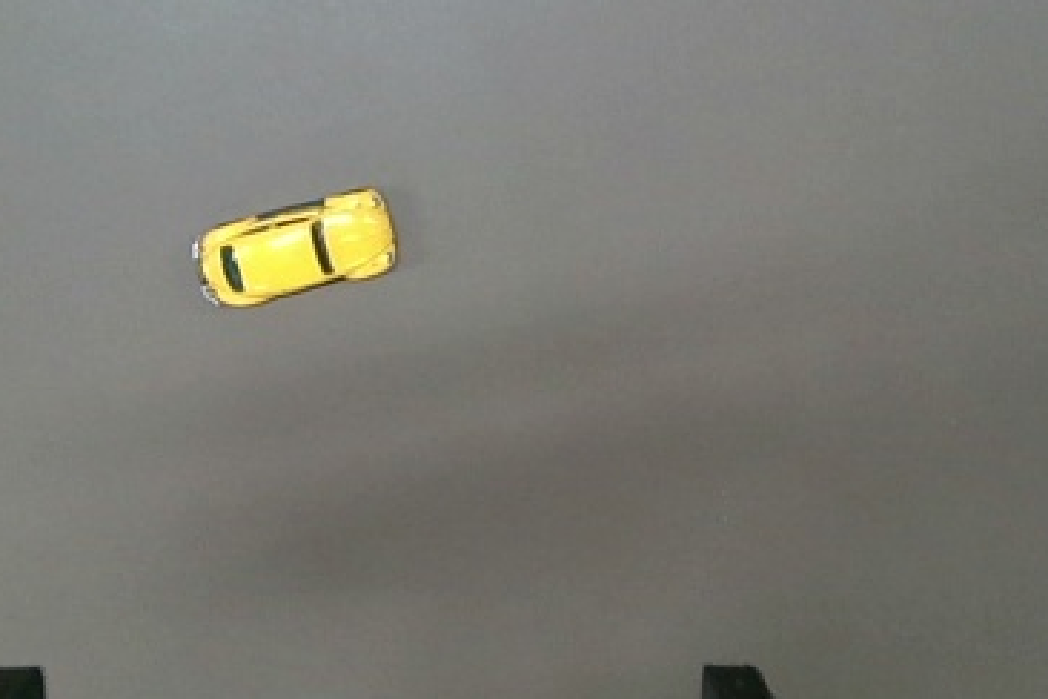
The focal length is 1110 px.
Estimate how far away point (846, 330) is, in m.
0.644
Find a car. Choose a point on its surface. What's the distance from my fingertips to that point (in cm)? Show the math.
Where the fingertips would meet: pixel (377, 684), depth: about 16.4 cm
Car: pixel (293, 247), depth: about 59.3 cm
Forward = object depth - fingertip depth = 59.3 - 16.4 = 42.9 cm
Right of the fingertips: about -7.2 cm
Down from the fingertips: about -7.1 cm
Total distance = sqrt(forward^2 + right^2 + down^2) = sqrt(42.9^2 + (-7.2)^2 + (-7.1)^2) = 44.1 cm
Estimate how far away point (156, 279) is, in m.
0.626
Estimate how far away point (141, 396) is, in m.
0.638
